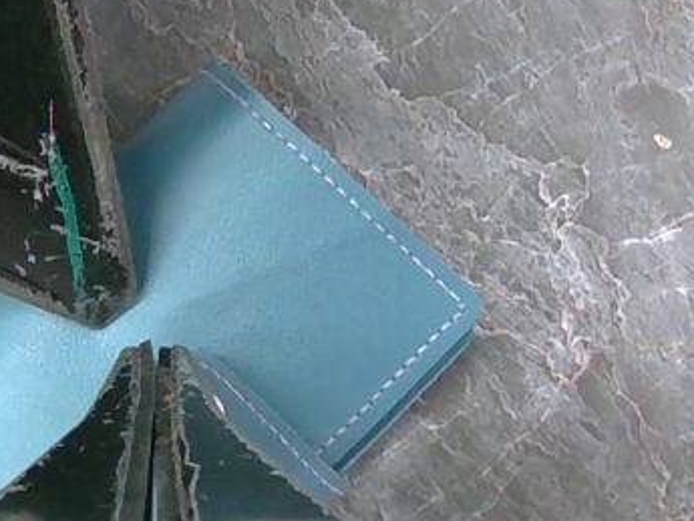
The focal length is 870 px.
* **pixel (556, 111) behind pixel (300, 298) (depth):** 4 cm
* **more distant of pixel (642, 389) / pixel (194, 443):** pixel (642, 389)
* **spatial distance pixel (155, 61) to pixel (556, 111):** 9 cm
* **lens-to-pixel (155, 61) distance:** 19 cm
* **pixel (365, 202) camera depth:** 16 cm
